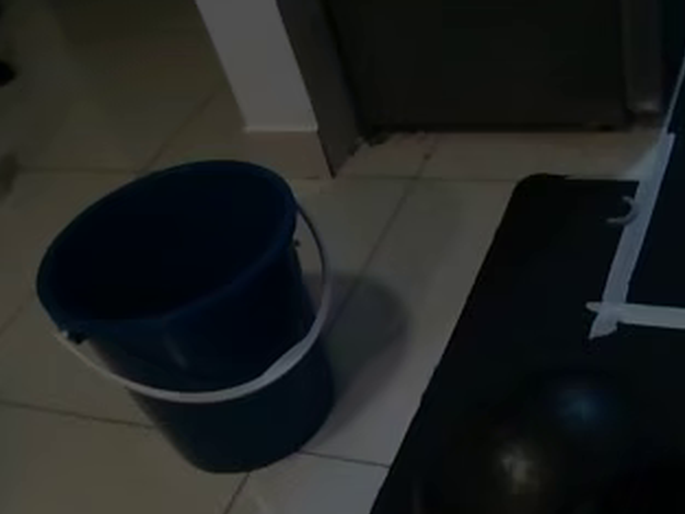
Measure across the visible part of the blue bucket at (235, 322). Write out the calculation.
Physical size ≈ 32.0 cm
Endpoints: (110, 197), (326, 414)
Size in pixels = √((326 − 110)² + (414 − 197)²) = 306 px
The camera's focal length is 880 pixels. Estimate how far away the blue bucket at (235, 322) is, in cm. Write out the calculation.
Depth = focal length × physical size ÷ size in pixels = 880 × 32.0 ÷ 306 = 92.0 cm
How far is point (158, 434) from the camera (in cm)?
99.6
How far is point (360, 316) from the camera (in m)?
1.06
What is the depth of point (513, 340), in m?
0.98
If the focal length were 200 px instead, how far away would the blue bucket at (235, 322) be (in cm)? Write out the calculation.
Depth = focal length × physical size ÷ size in pixels = 200 × 32.0 ÷ 306 = 20.9 cm
